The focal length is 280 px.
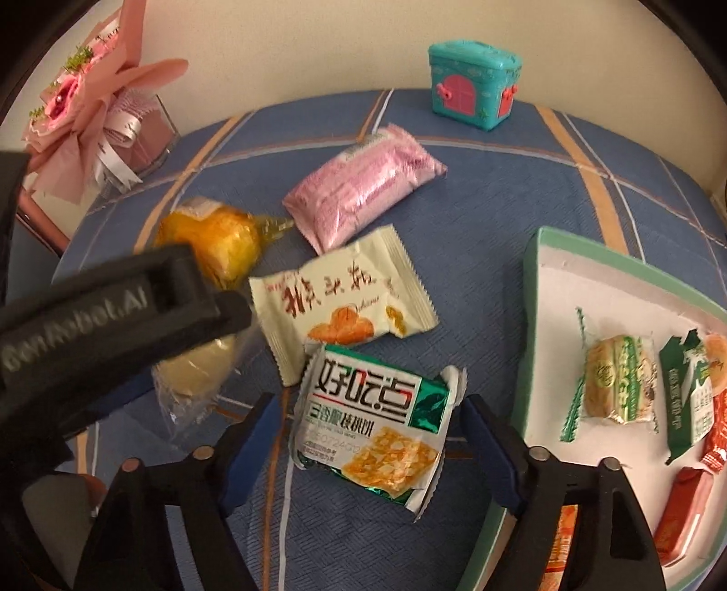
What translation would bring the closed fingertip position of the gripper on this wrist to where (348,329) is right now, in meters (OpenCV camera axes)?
(-0.010, -0.032, 0.000)

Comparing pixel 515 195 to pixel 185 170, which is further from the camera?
pixel 185 170

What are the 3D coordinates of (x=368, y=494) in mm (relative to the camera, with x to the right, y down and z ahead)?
(0, 82, 114)

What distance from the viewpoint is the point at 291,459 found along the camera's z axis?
125 mm

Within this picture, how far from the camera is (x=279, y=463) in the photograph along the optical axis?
0.408 ft

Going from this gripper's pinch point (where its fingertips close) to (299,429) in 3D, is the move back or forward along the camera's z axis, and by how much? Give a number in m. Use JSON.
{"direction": "back", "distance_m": 0.020}

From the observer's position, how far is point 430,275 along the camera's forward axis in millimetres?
151

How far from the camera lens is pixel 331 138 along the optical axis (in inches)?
8.68

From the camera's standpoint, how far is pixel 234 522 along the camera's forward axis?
0.11 metres

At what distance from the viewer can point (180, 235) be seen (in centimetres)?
14.5

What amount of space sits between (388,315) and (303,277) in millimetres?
49

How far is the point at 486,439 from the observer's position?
0.08m

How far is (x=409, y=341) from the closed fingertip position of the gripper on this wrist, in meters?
0.03

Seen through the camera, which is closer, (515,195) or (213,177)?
(515,195)

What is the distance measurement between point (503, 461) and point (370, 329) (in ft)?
0.27

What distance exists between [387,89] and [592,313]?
0.34 meters

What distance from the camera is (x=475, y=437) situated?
0.304 feet

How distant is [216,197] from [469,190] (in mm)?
217

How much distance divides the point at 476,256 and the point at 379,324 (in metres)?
0.07

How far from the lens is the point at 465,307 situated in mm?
142

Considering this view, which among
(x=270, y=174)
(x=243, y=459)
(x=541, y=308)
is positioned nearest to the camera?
(x=243, y=459)

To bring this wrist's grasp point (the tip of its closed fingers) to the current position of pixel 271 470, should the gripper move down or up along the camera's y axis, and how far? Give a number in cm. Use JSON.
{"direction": "down", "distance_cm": 4.1}

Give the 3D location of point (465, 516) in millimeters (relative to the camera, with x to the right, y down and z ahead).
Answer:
(46, 93, 103)

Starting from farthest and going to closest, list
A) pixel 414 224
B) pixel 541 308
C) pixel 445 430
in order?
pixel 414 224 > pixel 541 308 > pixel 445 430

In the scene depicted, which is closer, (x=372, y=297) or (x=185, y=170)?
(x=372, y=297)

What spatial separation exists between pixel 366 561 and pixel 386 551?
1.2 centimetres

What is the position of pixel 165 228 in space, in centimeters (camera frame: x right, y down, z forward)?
(-13.9, -6.3, 14.7)
